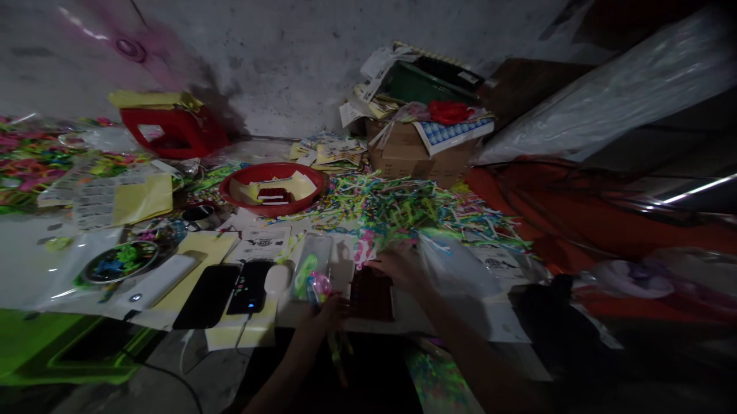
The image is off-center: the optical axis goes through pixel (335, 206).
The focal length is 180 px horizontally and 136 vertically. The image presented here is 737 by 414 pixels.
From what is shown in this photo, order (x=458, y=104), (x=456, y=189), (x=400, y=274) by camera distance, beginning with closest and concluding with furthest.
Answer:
(x=400, y=274)
(x=458, y=104)
(x=456, y=189)

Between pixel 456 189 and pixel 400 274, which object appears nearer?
pixel 400 274

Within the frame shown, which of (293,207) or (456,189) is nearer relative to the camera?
(293,207)

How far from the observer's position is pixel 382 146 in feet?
2.159

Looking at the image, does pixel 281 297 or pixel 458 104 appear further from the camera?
pixel 458 104

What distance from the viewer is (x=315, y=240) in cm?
55.7

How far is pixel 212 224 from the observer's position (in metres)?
0.590

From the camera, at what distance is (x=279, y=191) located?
0.664 metres

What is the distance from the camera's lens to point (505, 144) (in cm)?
88.0

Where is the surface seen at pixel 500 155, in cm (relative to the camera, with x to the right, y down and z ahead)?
(86.0, -35.0, 93.4)

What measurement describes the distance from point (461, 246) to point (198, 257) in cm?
75.2

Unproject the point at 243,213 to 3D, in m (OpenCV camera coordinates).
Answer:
(-0.328, 0.037, 0.640)

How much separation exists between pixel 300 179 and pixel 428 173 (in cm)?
52.0

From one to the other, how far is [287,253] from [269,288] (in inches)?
4.78

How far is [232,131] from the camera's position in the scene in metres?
1.131

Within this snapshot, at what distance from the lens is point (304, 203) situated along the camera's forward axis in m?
0.617

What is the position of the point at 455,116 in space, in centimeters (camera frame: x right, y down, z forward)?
(36.0, -36.0, 53.8)

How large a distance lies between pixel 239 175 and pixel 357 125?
0.668 m

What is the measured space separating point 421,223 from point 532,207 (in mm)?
516

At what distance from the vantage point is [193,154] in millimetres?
860

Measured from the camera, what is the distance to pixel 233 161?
3.023 ft

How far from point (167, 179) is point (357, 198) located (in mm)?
757

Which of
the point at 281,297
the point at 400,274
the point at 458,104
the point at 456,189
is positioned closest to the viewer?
the point at 400,274
